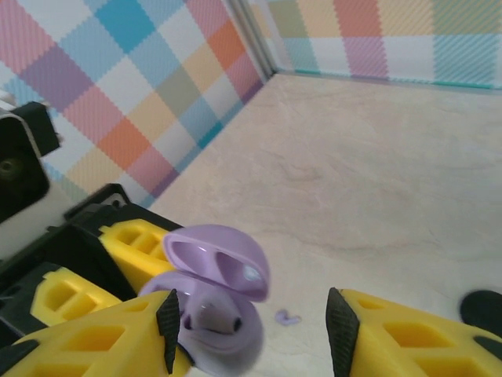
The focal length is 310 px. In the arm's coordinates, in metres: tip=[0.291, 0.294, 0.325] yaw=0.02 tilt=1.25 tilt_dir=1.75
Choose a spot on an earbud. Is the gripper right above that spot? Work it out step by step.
Earbud: at (212, 310)
Where the gripper would land: (262, 315)
Gap right in the picture ≈ -0.014 m
Gap up in the picture ≈ 0.001 m
Picture right, in the arm's axes = (cos(yaw), sin(yaw)) = (cos(0.02), sin(0.02)) = (1.000, 0.020)
Picture up, in the arm's axes = (-sin(yaw), cos(yaw)) = (-0.020, 1.000)
Move = gap right × picture right + gap up × picture up = -0.014 × (1.000, 0.020) + 0.001 × (-0.020, 1.000) = (-0.014, 0.001) m
Goal = tip + move = (0.291, 0.294) + (-0.014, 0.001) = (0.277, 0.295) m
Distance to move = √((-0.014)² + 0.001²) = 0.014 m
Lined up (within 0.02 m)? 0.014 < 0.02, so yes
